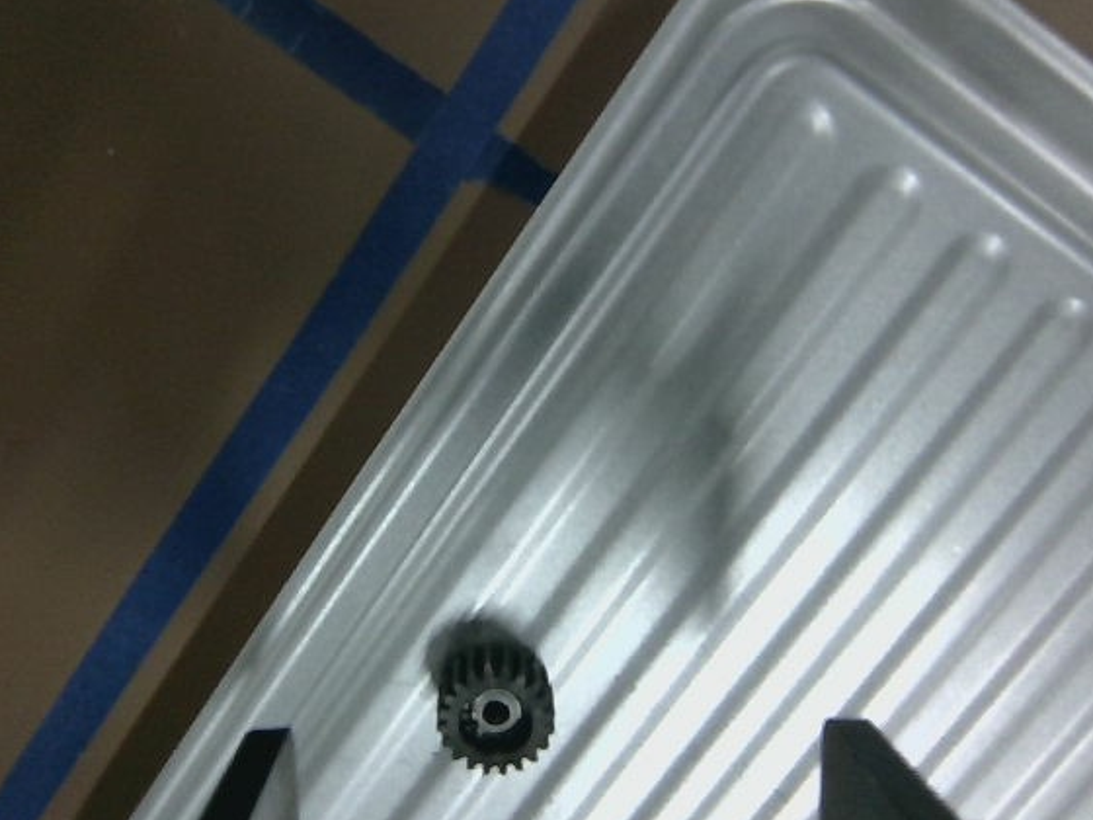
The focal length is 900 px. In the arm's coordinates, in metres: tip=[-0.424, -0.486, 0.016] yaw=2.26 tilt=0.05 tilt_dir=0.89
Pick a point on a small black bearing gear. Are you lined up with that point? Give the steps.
Small black bearing gear: at (496, 713)
Where the gripper would land: (554, 750)
Gap right in the picture ≈ -0.010 m
Gap up in the picture ≈ 0.005 m
Picture right, in the arm's axes = (cos(yaw), sin(yaw)) = (cos(2.26), sin(2.26)) = (-0.636, 0.772)
Picture up, in the arm's axes = (-sin(yaw), cos(yaw)) = (-0.772, -0.636)
Move = gap right × picture right + gap up × picture up = -0.010 × (-0.636, 0.772) + 0.005 × (-0.772, -0.636) = (0.003, -0.011) m
New position = tip + move = (-0.424, -0.486) + (0.003, -0.011) = (-0.421, -0.497) m
Distance to move = √(0.003² + (-0.011)²) = 0.011 m
Lined up (within 0.02 m)? 0.011 < 0.02, so yes
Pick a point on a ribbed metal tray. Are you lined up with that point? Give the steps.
Ribbed metal tray: at (758, 432)
Where the gripper would land: (554, 750)
Gap right in the picture ≈ 0.038 m
Gap up in the picture ≈ 0.056 m
Picture right, in the arm's axes = (cos(yaw), sin(yaw)) = (cos(2.26), sin(2.26)) = (-0.636, 0.772)
Picture up, in the arm's axes = (-sin(yaw), cos(yaw)) = (-0.772, -0.636)
Move = gap right × picture right + gap up × picture up = 0.038 × (-0.636, 0.772) + 0.056 × (-0.772, -0.636) = (-0.067, -0.006) m
New position = tip + move = (-0.424, -0.486) + (-0.067, -0.006) = (-0.491, -0.492) m
Distance to move = √((-0.067)² + (-0.006)²) = 0.067 m
Lined up (within 0.02 m)? 0.067 ≥ 0.02, so no
